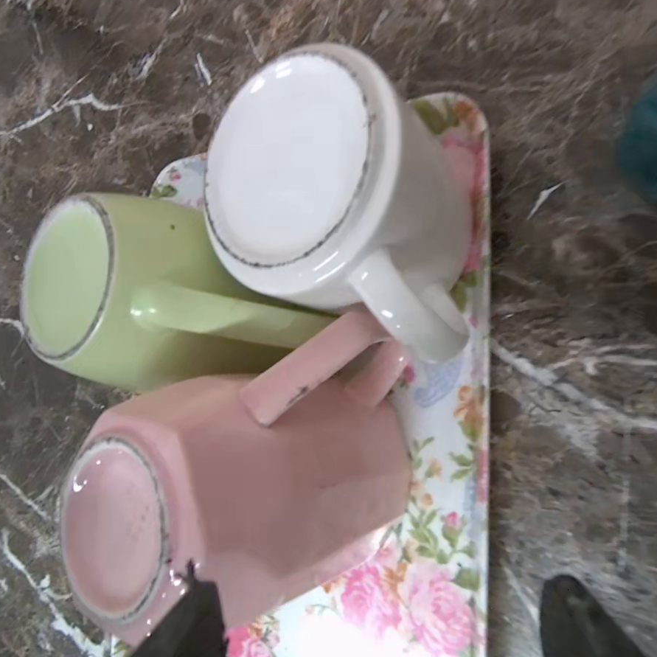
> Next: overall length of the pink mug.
0.125 m
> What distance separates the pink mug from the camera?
0.144 m
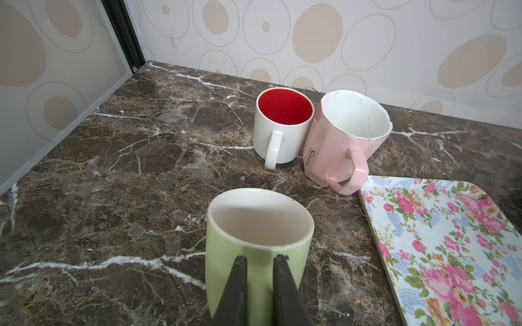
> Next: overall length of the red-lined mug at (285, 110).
0.111 m
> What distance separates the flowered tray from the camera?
0.247 m
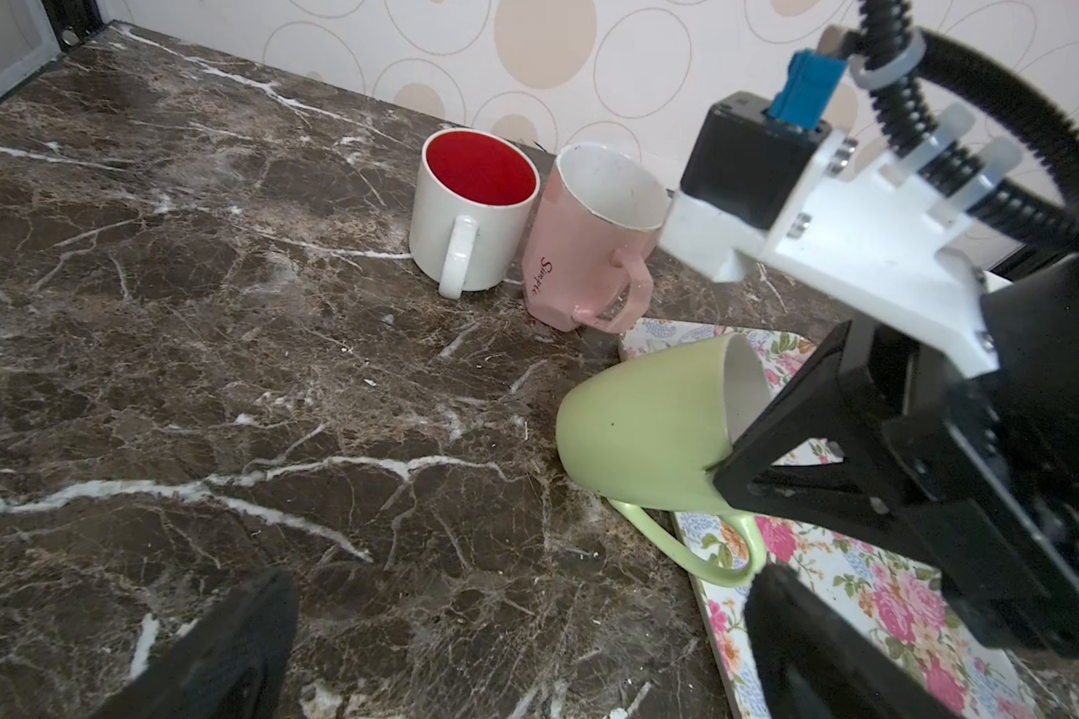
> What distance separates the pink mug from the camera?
0.311 m
